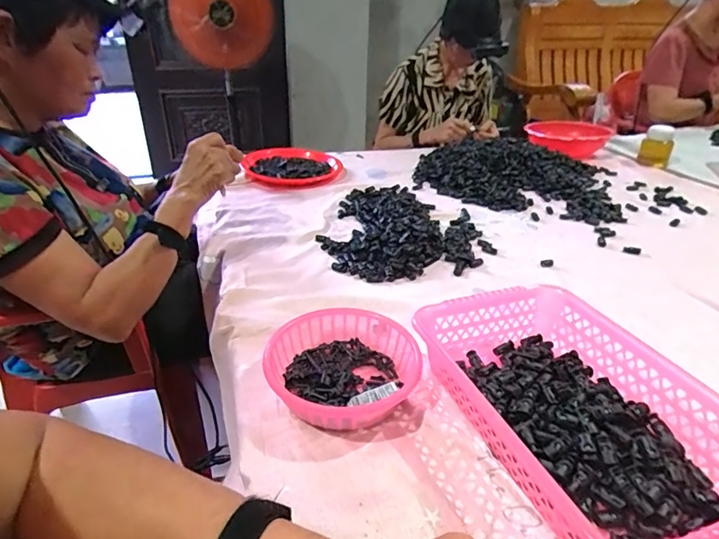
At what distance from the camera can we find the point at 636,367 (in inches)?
19.41

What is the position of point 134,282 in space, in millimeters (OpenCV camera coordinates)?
(-312, 18, 616)

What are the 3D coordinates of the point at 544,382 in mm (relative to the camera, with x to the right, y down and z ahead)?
(203, 124, 506)

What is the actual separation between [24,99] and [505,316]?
747 mm

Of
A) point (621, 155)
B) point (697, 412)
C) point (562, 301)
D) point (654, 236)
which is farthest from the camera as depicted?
point (621, 155)

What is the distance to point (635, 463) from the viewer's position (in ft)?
1.39

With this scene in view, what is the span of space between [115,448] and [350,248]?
557mm

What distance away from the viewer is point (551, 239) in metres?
0.89

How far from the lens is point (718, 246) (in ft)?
2.84

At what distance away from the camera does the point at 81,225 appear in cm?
65.6

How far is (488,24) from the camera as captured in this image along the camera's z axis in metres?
1.44

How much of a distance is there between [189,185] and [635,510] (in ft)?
2.17

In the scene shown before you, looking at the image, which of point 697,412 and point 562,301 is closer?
point 697,412

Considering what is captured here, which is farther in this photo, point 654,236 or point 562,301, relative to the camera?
point 654,236

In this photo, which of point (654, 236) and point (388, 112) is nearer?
point (654, 236)

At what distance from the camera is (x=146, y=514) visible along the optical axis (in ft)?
0.85

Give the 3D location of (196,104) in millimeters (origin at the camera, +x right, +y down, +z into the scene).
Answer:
(-863, -874, 2366)

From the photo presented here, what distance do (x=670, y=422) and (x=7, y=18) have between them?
88.0cm

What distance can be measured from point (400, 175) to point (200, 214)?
0.51 metres

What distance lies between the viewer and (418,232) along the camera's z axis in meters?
0.83

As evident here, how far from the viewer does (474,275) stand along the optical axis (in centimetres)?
75.7

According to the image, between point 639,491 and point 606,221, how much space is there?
0.69 meters

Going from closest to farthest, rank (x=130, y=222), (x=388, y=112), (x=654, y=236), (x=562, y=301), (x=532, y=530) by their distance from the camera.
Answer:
(x=532, y=530), (x=562, y=301), (x=130, y=222), (x=654, y=236), (x=388, y=112)
